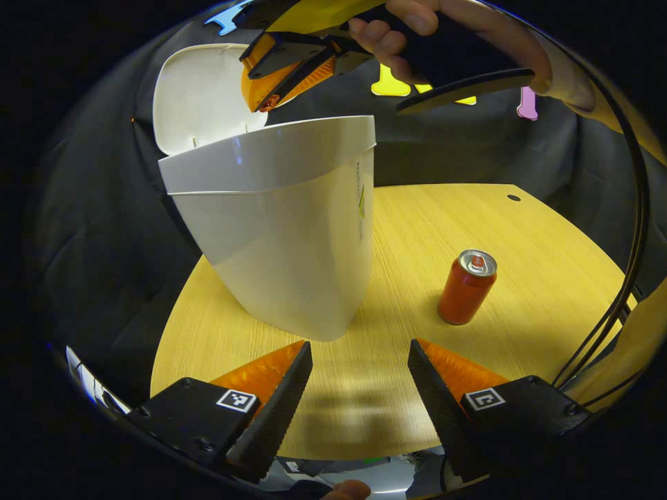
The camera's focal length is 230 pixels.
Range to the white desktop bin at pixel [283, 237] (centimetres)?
15.5

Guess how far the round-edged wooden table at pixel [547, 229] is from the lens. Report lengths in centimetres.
40.4

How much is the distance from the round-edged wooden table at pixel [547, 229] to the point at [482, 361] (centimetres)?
50.9

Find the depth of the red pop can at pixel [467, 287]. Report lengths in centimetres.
21.6

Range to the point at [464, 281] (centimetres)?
21.8

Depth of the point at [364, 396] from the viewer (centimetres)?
20.4

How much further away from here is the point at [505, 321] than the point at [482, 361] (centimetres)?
3.9

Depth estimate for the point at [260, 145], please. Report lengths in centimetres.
11.2

